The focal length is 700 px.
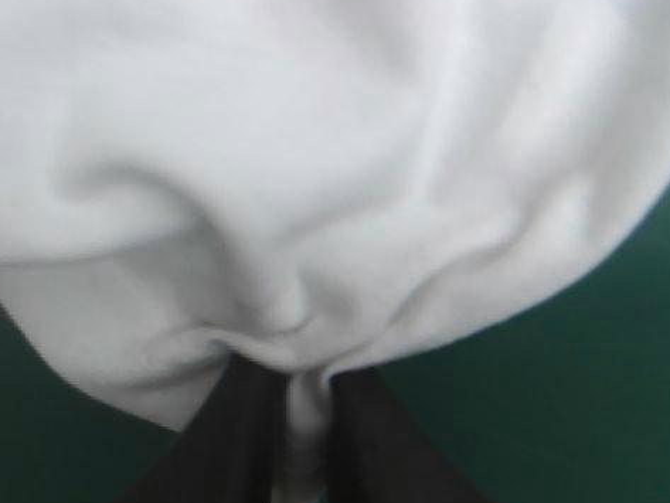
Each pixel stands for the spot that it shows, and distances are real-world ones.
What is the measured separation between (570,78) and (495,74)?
1.1cm

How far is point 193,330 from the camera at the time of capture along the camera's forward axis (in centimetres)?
11.6

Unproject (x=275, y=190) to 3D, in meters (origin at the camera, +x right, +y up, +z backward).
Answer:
(-0.009, 0.009, -0.102)

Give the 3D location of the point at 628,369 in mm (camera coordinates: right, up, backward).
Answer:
(45, -18, -113)

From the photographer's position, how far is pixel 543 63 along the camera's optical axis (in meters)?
0.102

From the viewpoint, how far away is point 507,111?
0.340ft

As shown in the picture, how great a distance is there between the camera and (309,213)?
10.4cm

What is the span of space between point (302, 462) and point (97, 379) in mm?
37

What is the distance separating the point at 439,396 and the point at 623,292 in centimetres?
3.3

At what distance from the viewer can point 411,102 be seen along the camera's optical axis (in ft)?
0.330

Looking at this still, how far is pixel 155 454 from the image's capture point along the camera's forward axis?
0.131 metres

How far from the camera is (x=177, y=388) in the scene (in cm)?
12.0

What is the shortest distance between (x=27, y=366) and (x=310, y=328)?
0.054 meters

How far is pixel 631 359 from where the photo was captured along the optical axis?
4.41 inches

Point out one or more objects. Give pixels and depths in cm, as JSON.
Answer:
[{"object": "T-shirt", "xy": [295, 126], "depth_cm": 10.1}]
